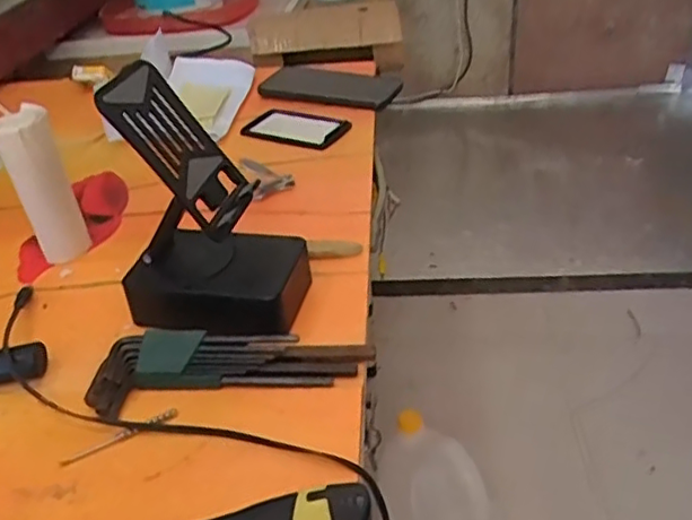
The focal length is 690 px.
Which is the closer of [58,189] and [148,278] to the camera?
[148,278]

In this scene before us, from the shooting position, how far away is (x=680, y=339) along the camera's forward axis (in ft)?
3.910

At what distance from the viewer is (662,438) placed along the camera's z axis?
1065mm

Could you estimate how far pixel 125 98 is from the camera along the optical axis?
418 millimetres

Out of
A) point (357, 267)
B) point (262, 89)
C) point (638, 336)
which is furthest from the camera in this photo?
point (638, 336)

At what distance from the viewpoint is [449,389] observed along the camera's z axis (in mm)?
1154

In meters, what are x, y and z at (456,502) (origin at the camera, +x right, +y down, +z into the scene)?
(0.122, 0.266, 0.757)

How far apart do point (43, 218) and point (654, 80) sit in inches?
68.94

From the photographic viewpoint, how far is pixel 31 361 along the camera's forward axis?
454mm

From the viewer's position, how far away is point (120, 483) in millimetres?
384

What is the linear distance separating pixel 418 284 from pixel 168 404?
1026 millimetres

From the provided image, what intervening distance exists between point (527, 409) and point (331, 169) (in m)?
0.636

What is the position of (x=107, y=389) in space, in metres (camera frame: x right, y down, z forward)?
(-0.151, 0.082, 0.434)

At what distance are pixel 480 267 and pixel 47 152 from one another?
1.007 meters

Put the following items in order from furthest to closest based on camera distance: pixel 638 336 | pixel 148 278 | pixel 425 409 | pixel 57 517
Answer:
pixel 638 336, pixel 425 409, pixel 148 278, pixel 57 517

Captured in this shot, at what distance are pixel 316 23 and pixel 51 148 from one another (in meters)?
0.532

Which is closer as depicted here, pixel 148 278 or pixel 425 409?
pixel 148 278

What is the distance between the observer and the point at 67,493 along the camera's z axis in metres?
0.380

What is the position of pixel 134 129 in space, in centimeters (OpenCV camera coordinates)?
(-12.9, -8.0, 42.0)

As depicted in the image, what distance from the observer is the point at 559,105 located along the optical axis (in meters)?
1.865

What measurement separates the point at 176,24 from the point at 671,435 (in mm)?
1012

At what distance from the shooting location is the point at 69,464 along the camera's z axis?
0.396 metres

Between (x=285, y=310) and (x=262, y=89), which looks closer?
(x=285, y=310)
